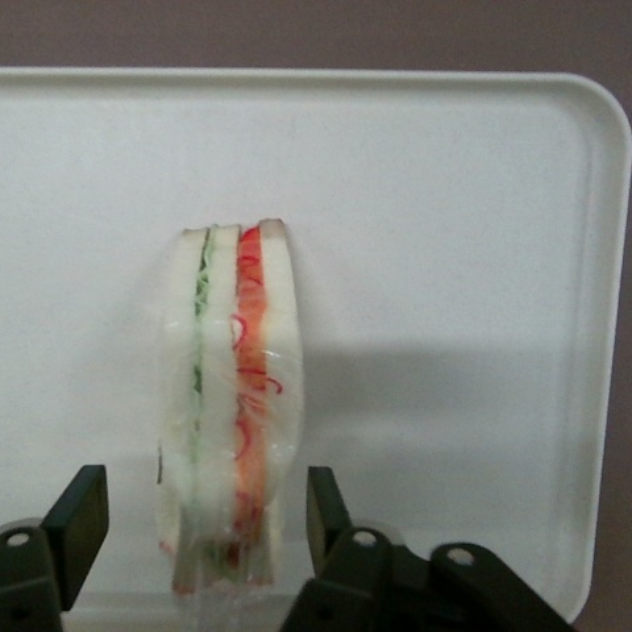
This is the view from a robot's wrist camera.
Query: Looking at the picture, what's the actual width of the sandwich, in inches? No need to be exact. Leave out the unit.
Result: 2
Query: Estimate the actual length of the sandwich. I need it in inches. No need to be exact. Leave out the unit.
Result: 6
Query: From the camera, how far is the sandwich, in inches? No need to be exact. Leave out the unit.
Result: 7
